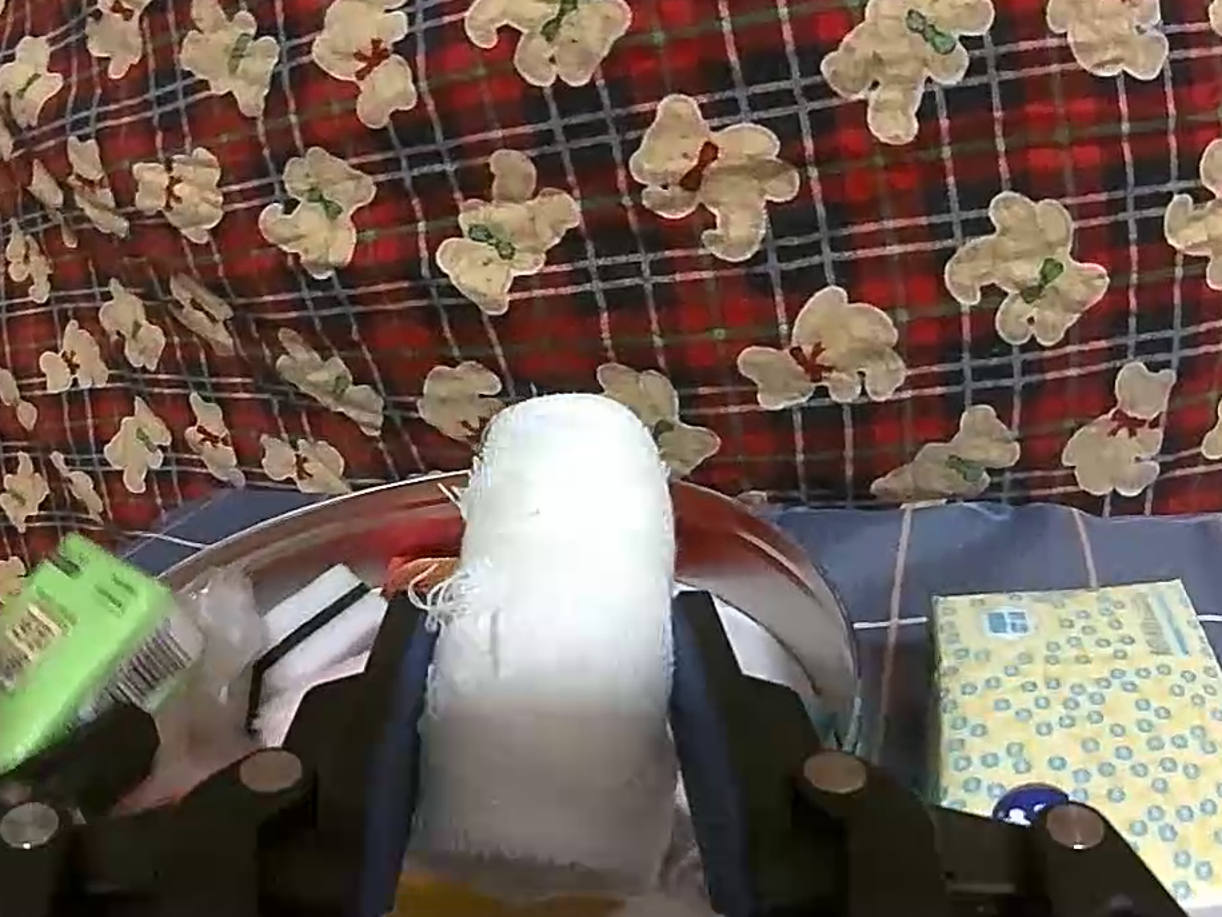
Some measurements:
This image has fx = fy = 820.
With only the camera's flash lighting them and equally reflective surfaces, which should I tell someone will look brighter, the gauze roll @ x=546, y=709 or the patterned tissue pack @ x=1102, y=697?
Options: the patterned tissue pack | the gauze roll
the gauze roll
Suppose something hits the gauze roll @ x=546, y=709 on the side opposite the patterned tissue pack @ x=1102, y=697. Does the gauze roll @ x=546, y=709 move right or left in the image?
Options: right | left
right
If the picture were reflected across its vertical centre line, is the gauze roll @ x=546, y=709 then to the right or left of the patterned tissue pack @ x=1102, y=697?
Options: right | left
right
